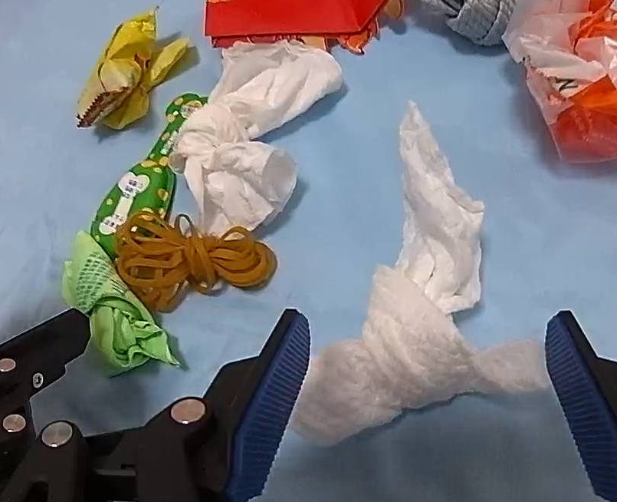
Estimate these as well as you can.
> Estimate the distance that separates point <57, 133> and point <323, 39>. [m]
Roughly 0.188 meters
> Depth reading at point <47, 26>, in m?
Roughly 0.365 meters
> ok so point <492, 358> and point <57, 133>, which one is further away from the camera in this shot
Point <57, 133>
